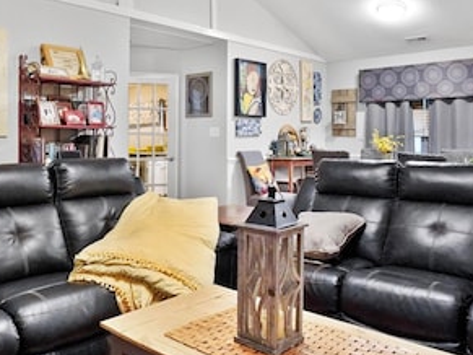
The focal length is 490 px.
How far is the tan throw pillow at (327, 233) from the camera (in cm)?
274.6
